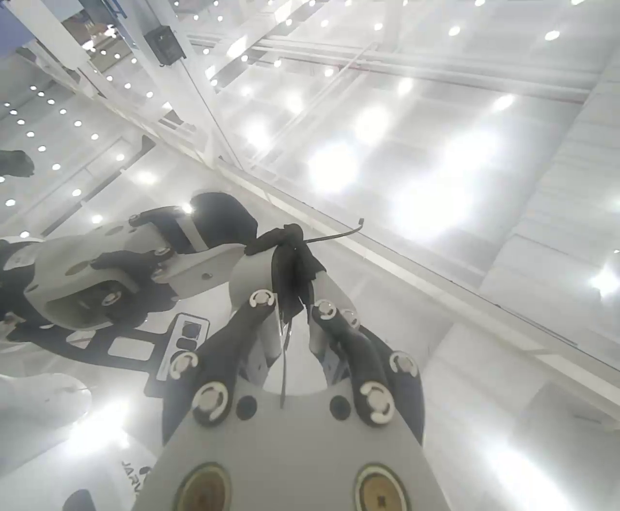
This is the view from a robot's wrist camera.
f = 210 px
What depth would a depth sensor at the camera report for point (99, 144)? 18.4 ft
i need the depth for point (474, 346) 12.3 ft
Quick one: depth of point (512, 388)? 11.1 ft
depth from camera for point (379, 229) 14.0 ft
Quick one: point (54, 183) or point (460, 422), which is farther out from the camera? point (54, 183)
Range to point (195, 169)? 20.4 ft
